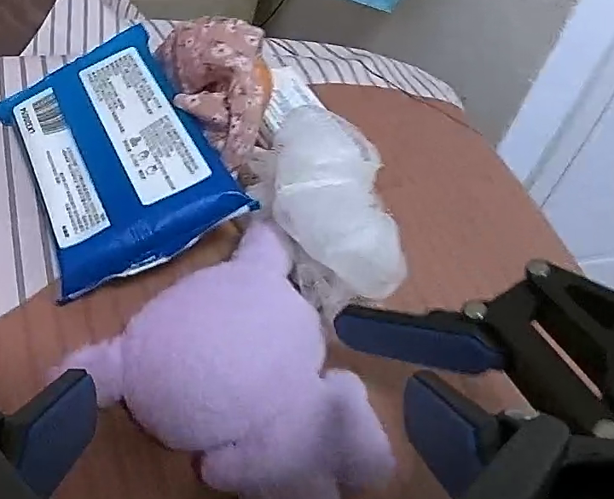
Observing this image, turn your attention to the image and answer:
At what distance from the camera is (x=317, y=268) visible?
0.242 metres

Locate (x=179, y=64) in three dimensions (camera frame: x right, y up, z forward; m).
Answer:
(-0.055, 0.081, 0.267)

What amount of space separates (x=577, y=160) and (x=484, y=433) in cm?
78.8

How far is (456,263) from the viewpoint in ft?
1.069

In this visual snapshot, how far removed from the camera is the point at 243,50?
0.249 meters

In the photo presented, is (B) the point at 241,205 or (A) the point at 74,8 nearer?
(B) the point at 241,205

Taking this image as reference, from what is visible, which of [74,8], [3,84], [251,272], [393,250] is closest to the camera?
[251,272]

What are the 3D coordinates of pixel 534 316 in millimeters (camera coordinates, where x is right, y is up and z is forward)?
(72, -21, 191)

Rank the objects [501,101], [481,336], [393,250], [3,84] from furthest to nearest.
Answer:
[501,101] → [3,84] → [393,250] → [481,336]

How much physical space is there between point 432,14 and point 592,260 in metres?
0.555

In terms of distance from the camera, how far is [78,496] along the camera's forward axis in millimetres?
189

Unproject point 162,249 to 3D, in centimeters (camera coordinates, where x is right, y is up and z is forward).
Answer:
(-5.5, 0.0, 23.9)

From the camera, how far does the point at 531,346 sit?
176 mm

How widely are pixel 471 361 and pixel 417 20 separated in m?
0.716

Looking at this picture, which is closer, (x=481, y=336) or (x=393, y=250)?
(x=481, y=336)

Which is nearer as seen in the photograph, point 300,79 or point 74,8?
point 300,79

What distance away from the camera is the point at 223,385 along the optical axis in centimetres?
19.8

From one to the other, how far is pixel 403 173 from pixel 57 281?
20.6 cm

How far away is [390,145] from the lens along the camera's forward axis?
377 millimetres

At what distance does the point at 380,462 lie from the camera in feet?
0.666

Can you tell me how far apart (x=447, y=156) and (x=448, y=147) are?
0.011m

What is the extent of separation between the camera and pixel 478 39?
2.376 feet

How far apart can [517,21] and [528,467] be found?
683 millimetres
